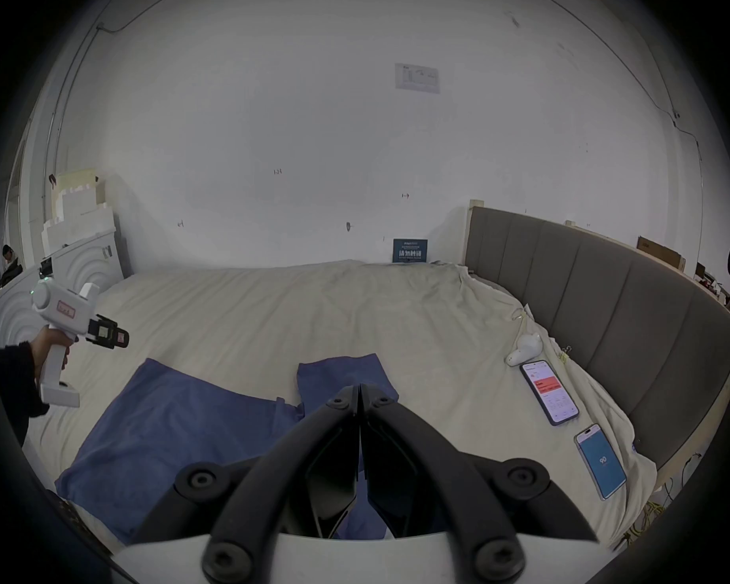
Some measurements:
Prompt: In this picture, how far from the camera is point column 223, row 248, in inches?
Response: 41.2 in

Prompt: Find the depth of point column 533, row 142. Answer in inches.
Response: 33.8 in

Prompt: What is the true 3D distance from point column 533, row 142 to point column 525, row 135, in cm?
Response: 7.2 cm

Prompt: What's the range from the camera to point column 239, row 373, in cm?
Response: 39.4 cm

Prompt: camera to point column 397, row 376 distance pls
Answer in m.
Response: 0.412 m

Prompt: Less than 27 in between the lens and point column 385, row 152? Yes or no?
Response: no

